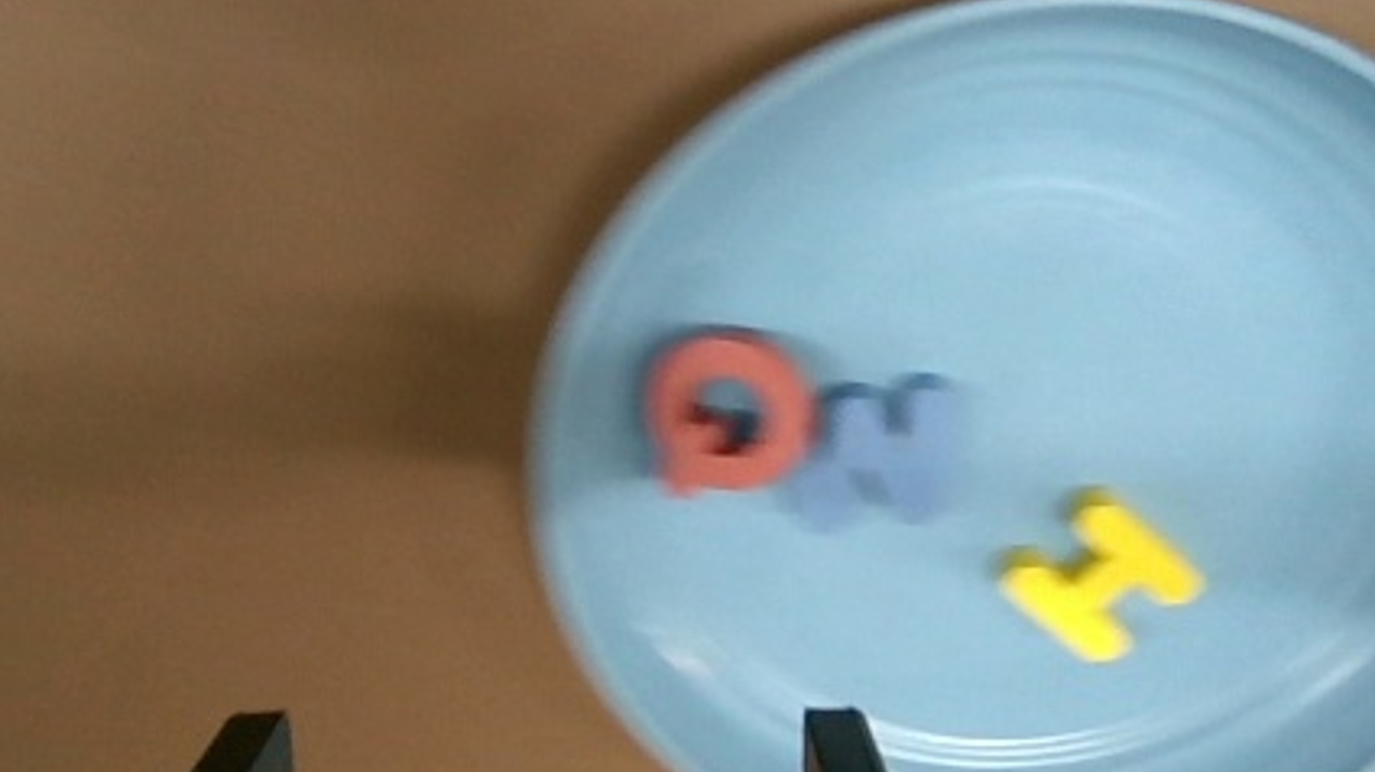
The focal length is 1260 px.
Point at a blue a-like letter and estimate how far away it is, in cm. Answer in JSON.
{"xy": [886, 446], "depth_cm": 25.7}
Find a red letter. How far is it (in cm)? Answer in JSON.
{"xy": [698, 452], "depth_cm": 25.8}
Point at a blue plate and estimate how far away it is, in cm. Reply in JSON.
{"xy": [1217, 277], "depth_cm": 24.7}
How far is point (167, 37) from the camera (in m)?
0.251
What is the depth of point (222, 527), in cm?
29.1
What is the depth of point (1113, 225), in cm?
24.5
